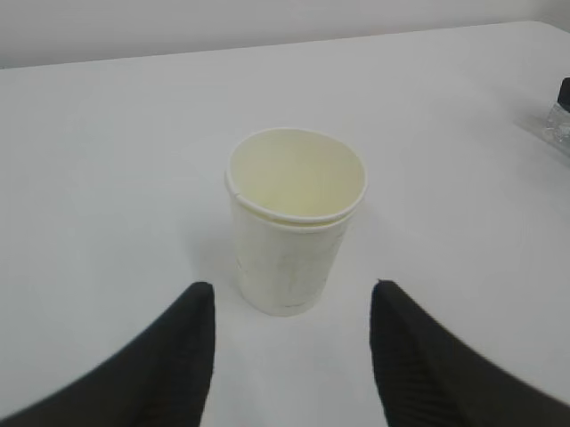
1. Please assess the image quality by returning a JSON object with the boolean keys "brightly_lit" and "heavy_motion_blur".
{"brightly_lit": true, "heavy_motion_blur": false}
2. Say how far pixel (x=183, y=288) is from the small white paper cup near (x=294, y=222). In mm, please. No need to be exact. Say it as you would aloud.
One hundred six millimetres.
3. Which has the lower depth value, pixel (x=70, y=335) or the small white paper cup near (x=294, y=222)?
The small white paper cup near (x=294, y=222).
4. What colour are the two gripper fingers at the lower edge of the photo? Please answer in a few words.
Black
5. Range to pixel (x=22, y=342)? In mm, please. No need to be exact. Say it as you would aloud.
Two hundred twenty-nine millimetres.
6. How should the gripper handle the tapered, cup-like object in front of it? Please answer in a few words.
Grip its sides gently, without squeezing hard.
